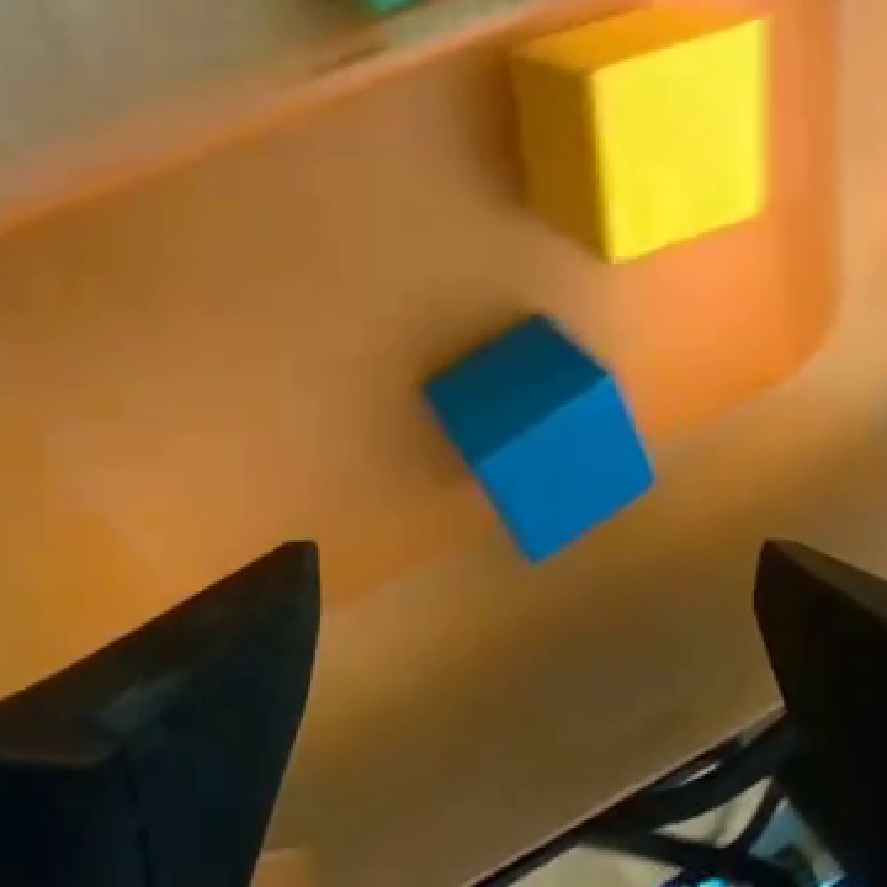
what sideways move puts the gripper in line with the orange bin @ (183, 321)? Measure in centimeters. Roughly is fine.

It's 6 centimeters to the left.

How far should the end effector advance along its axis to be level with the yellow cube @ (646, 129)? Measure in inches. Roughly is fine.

The yellow cube @ (646, 129): 1 inch.

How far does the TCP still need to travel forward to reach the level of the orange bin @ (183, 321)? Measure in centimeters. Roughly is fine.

Approx. 4 centimeters.

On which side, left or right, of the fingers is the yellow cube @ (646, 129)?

The answer is right.

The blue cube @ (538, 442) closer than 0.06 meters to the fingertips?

yep

